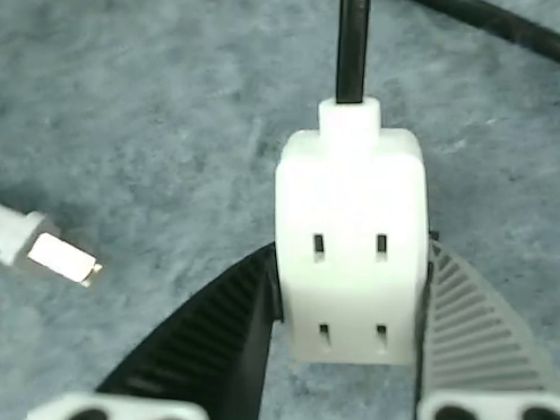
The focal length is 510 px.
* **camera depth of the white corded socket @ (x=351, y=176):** 10 cm
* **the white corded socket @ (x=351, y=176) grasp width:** 3 cm
